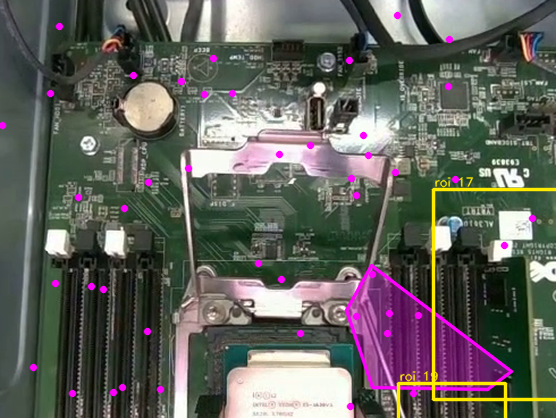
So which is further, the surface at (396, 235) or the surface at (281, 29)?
The surface at (281, 29)

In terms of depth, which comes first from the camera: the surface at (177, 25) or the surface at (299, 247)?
The surface at (299, 247)

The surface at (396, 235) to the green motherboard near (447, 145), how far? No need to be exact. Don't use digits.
Forty-three millimetres

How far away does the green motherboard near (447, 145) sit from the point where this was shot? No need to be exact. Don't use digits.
One hundred eighty-four millimetres

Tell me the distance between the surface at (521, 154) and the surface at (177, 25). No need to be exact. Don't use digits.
One hundred fifty-seven millimetres

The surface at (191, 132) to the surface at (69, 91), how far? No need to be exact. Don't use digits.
Fifty millimetres

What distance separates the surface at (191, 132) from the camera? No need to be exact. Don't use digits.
One hundred eighty millimetres

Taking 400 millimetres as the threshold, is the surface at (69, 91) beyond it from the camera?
No

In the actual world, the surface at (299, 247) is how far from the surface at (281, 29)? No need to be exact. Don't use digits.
Ninety-nine millimetres

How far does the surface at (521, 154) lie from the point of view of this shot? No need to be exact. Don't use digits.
One hundred eighty-five millimetres

